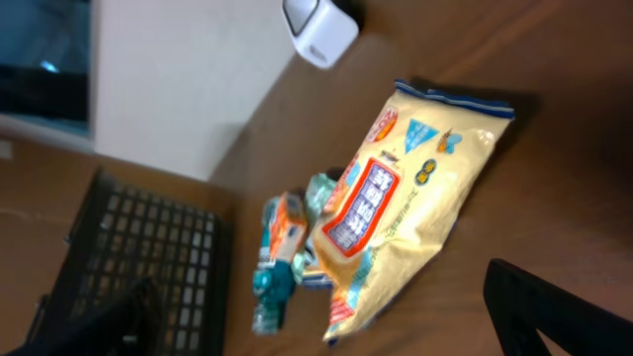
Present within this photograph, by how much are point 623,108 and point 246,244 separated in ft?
1.75

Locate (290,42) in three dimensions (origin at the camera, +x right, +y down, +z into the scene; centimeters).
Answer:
(-4.6, -26.8, 63.7)

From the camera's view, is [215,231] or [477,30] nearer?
[477,30]

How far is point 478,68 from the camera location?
0.791 feet

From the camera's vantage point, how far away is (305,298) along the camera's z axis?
0.37 metres

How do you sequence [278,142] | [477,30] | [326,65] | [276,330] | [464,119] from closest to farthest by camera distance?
[464,119] < [477,30] < [276,330] < [326,65] < [278,142]

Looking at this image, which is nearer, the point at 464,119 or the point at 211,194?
the point at 464,119

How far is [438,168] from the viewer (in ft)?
0.69

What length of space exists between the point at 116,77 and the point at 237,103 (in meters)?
0.28

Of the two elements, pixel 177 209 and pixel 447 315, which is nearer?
pixel 447 315

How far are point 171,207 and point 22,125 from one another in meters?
0.66

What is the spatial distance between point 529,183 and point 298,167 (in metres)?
0.33

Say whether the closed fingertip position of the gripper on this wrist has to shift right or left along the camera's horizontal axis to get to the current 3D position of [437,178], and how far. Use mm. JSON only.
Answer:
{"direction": "right", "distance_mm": 82}

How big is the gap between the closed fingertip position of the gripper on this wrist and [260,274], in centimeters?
32.7

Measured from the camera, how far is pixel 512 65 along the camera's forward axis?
216mm

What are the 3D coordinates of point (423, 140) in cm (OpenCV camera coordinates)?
(7.9, -2.6, 22.9)

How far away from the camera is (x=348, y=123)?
15.22 inches

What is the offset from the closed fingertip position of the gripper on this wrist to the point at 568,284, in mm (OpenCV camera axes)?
(128, 19, 64)

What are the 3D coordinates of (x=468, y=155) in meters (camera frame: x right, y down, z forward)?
(0.096, -0.013, 0.198)

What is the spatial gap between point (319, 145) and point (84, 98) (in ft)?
2.48

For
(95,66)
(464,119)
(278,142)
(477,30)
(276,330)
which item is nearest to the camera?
(464,119)

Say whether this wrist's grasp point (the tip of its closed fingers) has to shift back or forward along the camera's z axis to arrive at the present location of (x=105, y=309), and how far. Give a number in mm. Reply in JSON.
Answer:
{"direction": "back", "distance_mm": 26}

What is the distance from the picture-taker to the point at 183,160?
1.04 metres

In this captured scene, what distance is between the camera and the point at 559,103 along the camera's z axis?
0.18 metres

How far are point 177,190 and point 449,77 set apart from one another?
1004 mm

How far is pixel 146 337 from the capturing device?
0.08m

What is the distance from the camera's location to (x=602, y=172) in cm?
15.9
